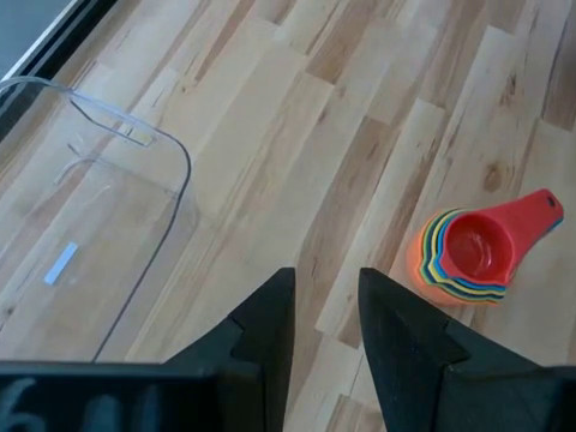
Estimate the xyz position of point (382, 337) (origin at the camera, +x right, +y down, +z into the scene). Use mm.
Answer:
(21, 27, 85)

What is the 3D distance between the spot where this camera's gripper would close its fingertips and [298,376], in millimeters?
262

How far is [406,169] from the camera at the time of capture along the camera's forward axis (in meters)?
0.409

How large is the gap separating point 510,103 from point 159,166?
0.400m

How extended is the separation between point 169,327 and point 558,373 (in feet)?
1.148

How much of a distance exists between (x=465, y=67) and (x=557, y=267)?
247mm

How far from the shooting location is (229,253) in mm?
373

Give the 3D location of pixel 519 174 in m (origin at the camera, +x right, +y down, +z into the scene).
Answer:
(0.251, -0.045, 0.414)

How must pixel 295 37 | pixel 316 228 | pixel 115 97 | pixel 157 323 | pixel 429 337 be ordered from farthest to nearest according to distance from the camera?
1. pixel 295 37
2. pixel 115 97
3. pixel 316 228
4. pixel 157 323
5. pixel 429 337

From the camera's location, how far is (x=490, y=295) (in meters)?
0.308

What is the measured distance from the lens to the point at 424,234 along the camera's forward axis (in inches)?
12.96

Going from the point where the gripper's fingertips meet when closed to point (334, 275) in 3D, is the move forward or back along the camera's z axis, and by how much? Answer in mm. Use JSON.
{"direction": "forward", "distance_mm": 261}

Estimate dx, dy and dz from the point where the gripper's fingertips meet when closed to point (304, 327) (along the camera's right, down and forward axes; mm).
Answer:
(2, 82, 245)

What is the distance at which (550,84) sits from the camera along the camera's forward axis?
454mm

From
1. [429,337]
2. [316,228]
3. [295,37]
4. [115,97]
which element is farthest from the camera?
[295,37]

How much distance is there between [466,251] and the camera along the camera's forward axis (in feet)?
1.079

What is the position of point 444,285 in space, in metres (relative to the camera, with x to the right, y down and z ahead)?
(0.127, 0.056, 0.311)

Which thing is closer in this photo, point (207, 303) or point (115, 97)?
point (207, 303)

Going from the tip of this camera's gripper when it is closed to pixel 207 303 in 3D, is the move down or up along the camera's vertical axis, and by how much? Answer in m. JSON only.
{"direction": "down", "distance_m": 0.060}

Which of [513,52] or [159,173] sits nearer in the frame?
[159,173]

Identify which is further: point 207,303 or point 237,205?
point 237,205

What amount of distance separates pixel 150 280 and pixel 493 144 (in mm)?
387

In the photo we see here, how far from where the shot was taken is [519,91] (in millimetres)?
449

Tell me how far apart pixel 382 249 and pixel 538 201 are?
5.65 inches

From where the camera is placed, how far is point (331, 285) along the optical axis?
368 mm

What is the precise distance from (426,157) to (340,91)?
0.120m

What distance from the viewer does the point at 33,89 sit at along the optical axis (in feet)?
1.359
